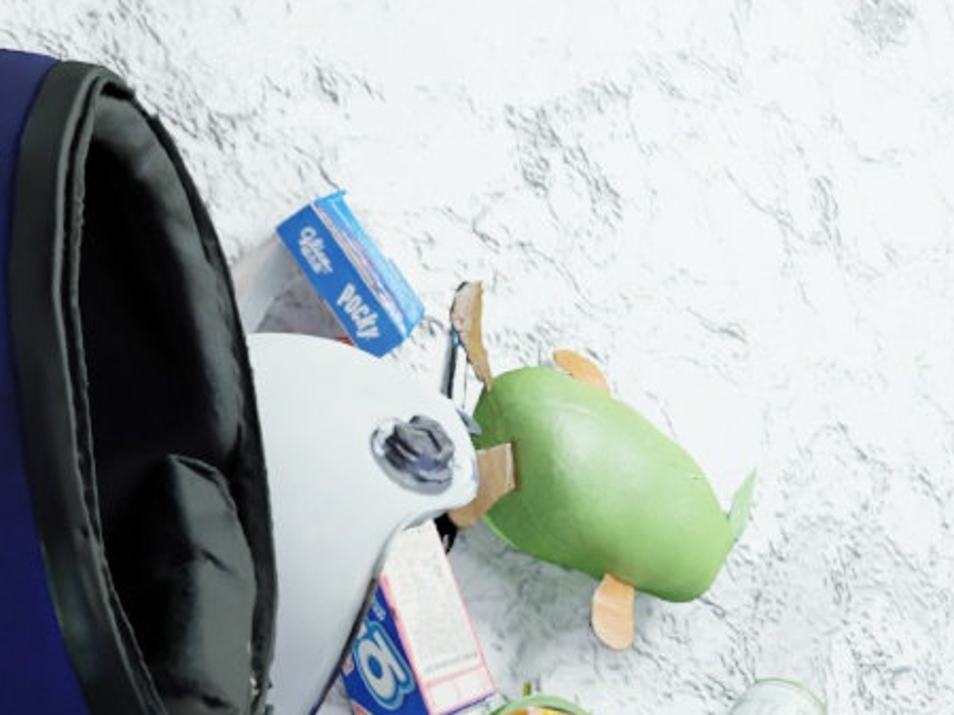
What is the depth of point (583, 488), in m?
1.066
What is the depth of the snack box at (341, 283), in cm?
103.3
